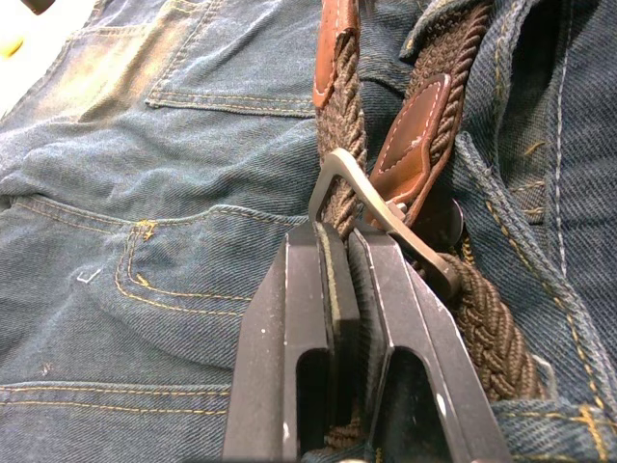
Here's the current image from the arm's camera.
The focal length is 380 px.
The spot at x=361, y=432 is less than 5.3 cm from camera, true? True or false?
false
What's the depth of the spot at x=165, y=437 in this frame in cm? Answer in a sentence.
I'd estimate 13.5 cm.
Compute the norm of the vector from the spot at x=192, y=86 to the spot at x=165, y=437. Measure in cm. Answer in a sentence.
I'd say 20.1 cm.
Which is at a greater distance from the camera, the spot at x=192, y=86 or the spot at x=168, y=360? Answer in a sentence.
That would be the spot at x=192, y=86.
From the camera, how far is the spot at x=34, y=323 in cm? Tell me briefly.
19.9 cm, roughly.
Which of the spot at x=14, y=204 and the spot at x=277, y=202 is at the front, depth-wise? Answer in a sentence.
The spot at x=277, y=202 is closest.
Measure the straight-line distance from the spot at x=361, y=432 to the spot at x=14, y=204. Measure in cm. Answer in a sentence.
It's about 27.1 cm.
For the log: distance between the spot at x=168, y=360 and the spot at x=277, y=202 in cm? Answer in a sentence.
They're about 7.5 cm apart.
